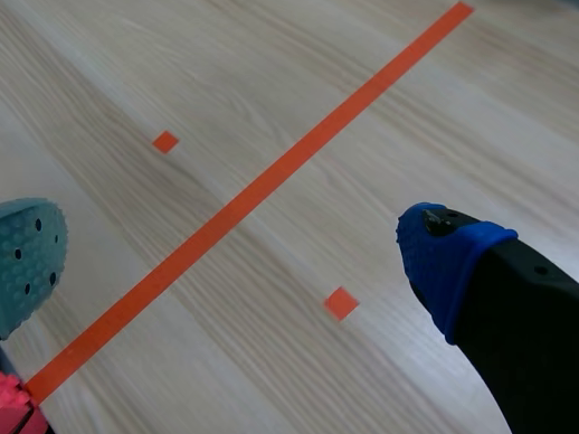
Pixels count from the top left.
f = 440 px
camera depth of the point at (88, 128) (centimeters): 42.2
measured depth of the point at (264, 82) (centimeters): 43.5
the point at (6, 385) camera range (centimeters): 31.4
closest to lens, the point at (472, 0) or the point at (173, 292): point at (173, 292)
